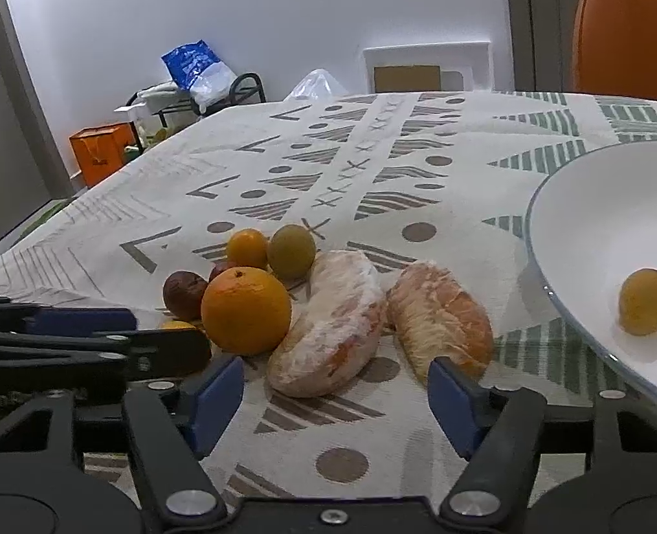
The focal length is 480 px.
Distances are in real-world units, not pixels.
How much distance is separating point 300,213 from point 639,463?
0.26m

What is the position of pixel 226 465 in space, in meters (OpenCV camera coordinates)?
(-0.039, 0.075, 0.169)

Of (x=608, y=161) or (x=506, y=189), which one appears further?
(x=506, y=189)

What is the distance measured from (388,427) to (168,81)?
7.170 feet

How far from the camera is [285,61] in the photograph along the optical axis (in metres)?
1.76

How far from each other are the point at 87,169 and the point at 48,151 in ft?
0.90

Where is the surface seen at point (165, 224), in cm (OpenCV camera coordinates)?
(-11.5, -3.0, 32.8)

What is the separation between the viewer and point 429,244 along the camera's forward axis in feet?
0.82

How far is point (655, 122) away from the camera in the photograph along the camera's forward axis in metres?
0.33

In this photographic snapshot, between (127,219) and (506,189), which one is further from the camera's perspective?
(127,219)

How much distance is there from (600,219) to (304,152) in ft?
0.82

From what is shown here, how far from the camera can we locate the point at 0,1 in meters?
1.81

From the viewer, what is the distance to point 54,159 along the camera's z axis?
237.4 cm

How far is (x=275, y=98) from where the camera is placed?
1870 mm

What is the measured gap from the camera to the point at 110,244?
0.32 metres

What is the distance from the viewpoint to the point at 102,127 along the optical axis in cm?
229.0

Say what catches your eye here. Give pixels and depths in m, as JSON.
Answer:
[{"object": "white plate", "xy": [567, 184], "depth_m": 0.217}, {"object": "small yellow-green fruit", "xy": [645, 300], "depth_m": 0.159}]

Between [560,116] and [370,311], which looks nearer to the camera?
[370,311]
